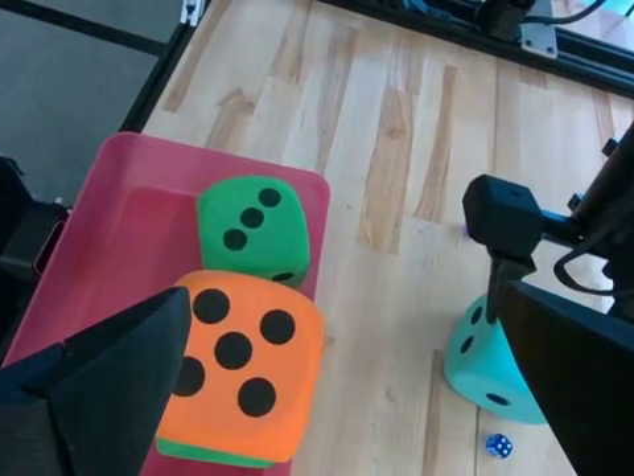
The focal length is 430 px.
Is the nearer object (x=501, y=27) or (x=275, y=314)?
(x=275, y=314)

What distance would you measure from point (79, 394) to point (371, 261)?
355 mm

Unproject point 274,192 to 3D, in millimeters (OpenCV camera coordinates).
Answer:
(-32, -34, 326)

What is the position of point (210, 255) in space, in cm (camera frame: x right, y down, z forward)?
(-7.4, 1.2, 30.0)

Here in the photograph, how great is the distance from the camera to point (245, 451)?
185 mm

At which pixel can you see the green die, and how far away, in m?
(254, 232), 0.309 m

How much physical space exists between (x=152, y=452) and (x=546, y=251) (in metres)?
0.41

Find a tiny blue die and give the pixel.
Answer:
(498, 446)

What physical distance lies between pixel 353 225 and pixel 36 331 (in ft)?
0.89

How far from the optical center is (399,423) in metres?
0.35

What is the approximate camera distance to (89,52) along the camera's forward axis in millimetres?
1445

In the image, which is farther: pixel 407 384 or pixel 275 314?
pixel 407 384

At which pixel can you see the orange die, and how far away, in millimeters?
[241,370], 193 millimeters

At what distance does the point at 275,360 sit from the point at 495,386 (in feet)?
0.65

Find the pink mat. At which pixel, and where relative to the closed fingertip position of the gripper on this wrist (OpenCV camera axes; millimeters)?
[112,225], offset (-188, -29, 264)

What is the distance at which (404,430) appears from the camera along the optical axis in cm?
35.0

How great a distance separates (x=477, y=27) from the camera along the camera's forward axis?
1.847ft

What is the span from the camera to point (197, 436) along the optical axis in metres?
0.18

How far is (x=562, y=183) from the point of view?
495 mm

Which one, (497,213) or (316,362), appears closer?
(316,362)

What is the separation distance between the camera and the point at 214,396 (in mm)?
187
